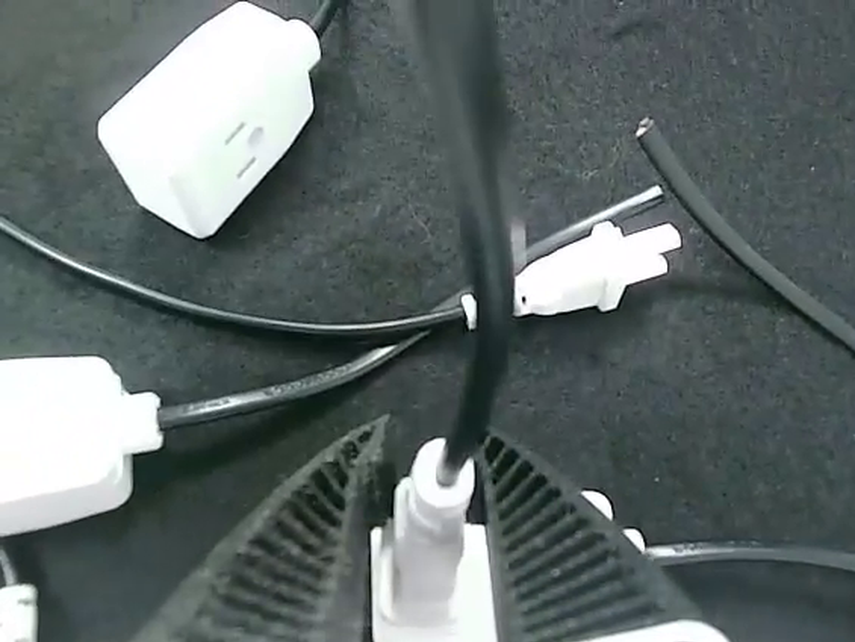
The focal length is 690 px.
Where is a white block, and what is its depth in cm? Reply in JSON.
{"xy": [53, 439], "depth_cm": 12.7}
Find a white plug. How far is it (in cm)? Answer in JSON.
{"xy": [432, 582], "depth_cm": 12.2}
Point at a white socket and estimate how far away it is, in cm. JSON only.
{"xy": [214, 114], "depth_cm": 14.4}
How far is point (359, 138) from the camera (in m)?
0.177
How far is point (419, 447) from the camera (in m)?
0.155
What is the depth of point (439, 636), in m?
0.130
